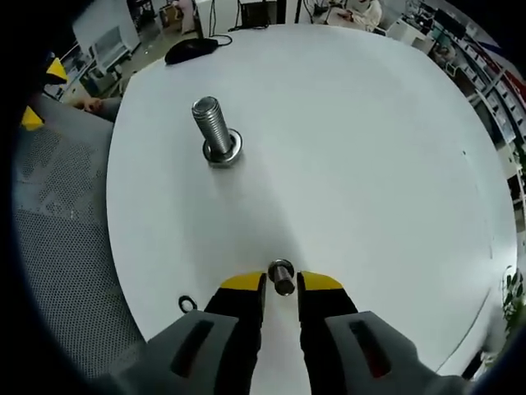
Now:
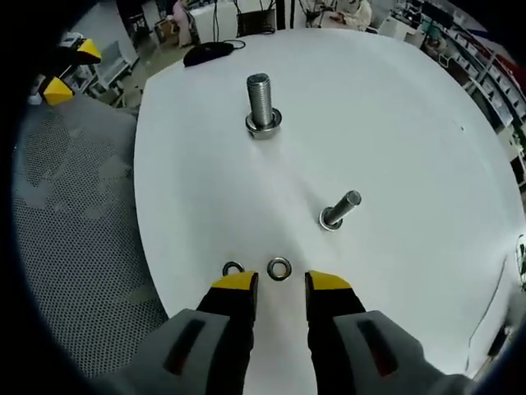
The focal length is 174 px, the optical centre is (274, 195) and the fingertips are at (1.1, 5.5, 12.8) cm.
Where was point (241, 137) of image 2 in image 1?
[202, 162]
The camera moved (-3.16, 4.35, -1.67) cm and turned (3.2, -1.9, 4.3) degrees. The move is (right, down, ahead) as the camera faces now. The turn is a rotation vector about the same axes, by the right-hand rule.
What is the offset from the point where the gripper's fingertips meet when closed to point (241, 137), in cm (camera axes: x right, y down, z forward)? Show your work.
In image 1: (202, 162)
Lens distortion: small
Corrected for the turn = (202, 162) rotated by (-3.2, 1.9, -4.3) degrees = (207, 177)
Parallax in y = 177 − 137 = 40 px
Pixels from centre = 177 − 195 = -18 px
Depth = (focal length × move down − pixels from centre × move ahead) / parallax = (174 × 4.35 − (-18) × (-1.67)) / 40 = (756.9 − 30.06) / 40 = 726.84 / 40 = 18.2 cm
Right of the camera ≈ -3.7 cm
Down from the camera ≈ -6.4 cm
Offset = (right, down, depth) − fingertips = (-3.7, -6.4, 18.2) − (1.1, 5.5, 12.8) = (-4.8, -11.9, 5.4) cm
Would the fingertips close on that exact spot? no
